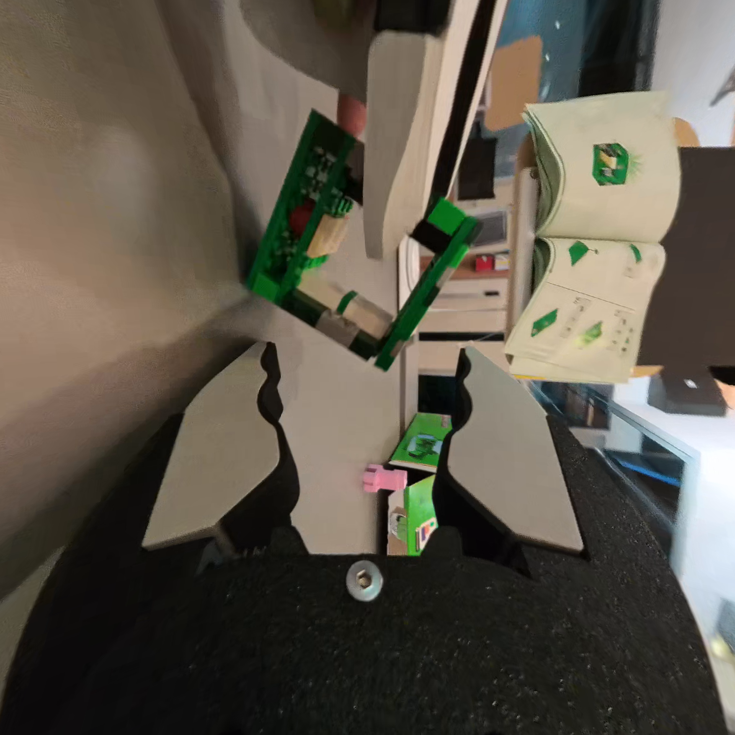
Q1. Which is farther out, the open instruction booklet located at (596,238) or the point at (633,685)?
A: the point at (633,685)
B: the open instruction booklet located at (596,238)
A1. B

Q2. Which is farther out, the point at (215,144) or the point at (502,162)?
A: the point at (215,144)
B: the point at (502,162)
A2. B

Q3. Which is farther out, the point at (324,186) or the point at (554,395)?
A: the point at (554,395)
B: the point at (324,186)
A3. A

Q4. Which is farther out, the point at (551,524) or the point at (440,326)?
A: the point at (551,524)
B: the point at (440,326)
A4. B

